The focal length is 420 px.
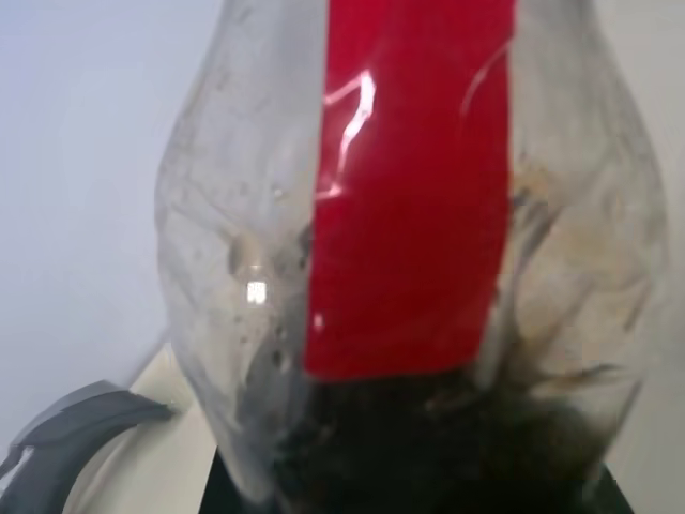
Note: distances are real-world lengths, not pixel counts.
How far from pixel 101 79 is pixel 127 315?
0.260 meters

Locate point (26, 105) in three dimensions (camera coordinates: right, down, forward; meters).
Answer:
(-0.313, -0.153, 0.410)

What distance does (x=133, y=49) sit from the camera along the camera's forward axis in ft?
1.478

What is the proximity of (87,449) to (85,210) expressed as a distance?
0.244 m

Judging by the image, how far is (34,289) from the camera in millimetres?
428

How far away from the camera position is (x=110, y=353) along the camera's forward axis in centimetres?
47.5

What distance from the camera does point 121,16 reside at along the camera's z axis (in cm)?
44.4

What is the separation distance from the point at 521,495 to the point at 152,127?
51.2 cm

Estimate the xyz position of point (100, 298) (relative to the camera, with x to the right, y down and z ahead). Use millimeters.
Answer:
(-270, 44, 464)

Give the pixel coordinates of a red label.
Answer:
(411, 183)

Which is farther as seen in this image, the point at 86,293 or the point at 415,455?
the point at 86,293

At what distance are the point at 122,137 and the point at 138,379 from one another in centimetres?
27.4

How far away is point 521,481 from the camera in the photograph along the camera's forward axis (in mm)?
58

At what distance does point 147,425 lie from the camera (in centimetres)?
39.0

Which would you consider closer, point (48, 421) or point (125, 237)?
point (48, 421)

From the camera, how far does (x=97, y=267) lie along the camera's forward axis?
1.509 feet

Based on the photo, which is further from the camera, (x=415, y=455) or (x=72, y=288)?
(x=72, y=288)

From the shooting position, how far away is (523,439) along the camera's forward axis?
7.4cm
